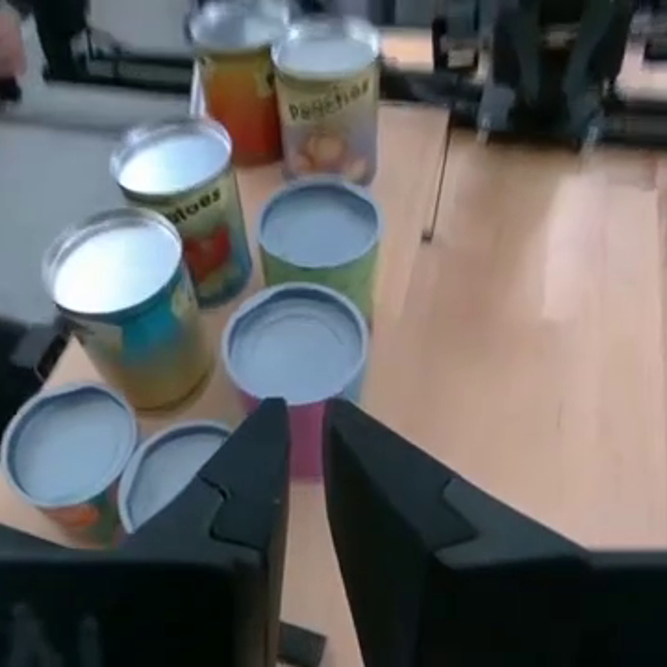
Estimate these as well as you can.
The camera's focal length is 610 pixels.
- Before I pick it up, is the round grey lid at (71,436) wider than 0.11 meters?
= No.
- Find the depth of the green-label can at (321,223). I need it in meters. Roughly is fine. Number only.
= 0.31
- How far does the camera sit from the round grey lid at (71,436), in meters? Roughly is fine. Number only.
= 0.28
